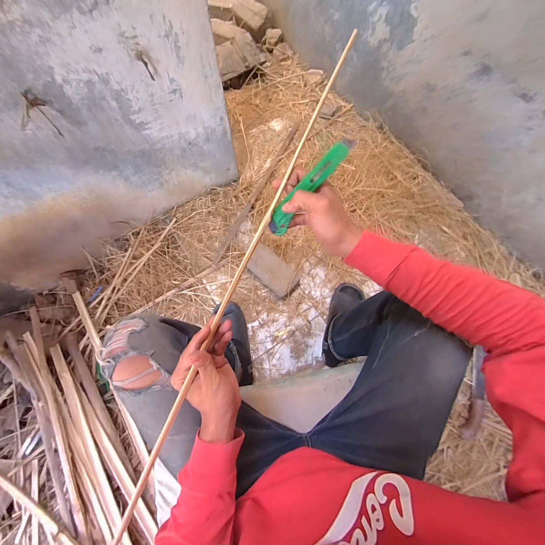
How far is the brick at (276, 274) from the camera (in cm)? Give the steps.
Edges: (252, 254), (293, 289)
Actual span parallel to the image plane: about 20.2 cm
Span in pixels = sqrt((293 - 252)^2 + (289 - 254)^2) = 54 px
Focal length: about 250 px
Distance = focal length * actual span / span in pixels = 250 * 20.2 / 54 = 93.5 cm
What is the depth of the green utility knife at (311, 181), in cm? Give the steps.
Edges: (347, 139), (271, 232)
Actual span parallel to the image plane: about 16.2 cm
Span in pixels = sqrt((347 - 271)^2 + (232 - 139)^2) = 120 px
Distance = focal length * actual span / span in pixels = 250 * 16.2 / 120 = 33.8 cm
